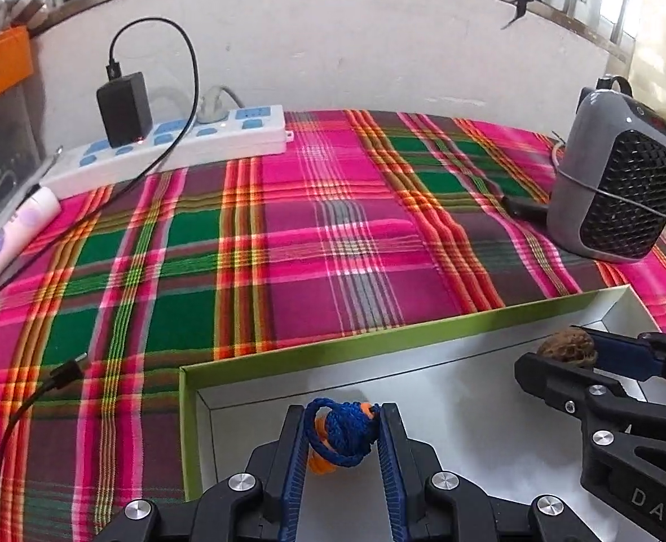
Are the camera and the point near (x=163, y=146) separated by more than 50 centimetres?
No.

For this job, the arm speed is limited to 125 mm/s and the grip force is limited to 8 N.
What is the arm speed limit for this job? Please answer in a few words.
125 mm/s

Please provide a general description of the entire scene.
Black robotic grippers are positioned over a shallow white box with a green rim, one of them holding a blue and orange knotted cord item and another beside a brown, rough, rounded object. The box rests on a brightly coloured plaid cloth. Behind it are a white power strip with a black adapter, a grey device with a black grille, and a pale wall.

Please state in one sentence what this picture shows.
The picture shows black robotic grippers working over an open box on a colourful plaid cloth, with electrical items placed near a pale wall.

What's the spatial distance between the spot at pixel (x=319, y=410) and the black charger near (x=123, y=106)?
30.3 centimetres.

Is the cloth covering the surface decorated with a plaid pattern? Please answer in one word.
Yes

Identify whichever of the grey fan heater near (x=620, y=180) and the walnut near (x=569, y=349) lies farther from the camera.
The grey fan heater.

